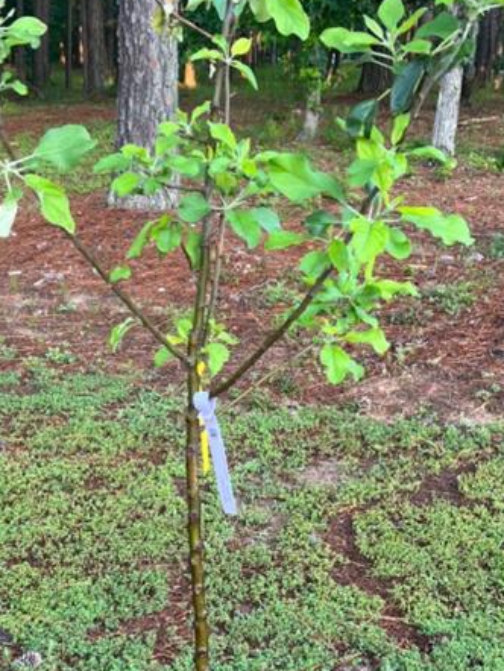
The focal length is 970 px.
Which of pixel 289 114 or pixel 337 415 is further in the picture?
pixel 289 114

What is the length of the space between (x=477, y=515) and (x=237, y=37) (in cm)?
210

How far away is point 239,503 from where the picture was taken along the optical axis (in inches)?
132

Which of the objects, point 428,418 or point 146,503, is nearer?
point 146,503

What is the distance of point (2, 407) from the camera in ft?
13.5

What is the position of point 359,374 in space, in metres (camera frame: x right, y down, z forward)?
(0.19, 0.07, 1.72)

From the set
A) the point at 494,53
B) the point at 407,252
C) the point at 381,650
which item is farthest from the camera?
the point at 494,53

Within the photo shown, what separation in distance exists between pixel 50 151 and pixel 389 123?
0.52 meters

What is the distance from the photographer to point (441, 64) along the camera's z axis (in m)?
1.42

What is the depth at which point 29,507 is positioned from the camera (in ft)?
10.8

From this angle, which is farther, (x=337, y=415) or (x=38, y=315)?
(x=38, y=315)

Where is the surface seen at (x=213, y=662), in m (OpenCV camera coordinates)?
(-0.10, 0.85, 2.50)

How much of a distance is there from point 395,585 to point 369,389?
58.8 inches

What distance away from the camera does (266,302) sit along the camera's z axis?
545 cm

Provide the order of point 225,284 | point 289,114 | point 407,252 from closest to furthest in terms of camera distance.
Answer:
point 407,252, point 225,284, point 289,114

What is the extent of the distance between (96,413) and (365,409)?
1131mm

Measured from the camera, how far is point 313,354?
14.9 ft

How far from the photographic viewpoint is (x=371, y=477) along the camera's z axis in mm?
3520

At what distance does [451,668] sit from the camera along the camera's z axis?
98.3 inches

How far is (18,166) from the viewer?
1338 millimetres

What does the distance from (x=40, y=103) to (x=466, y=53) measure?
1713 centimetres

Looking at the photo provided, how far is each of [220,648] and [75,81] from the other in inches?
1093

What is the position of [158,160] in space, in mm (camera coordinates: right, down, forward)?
(-147, -275, 1545)
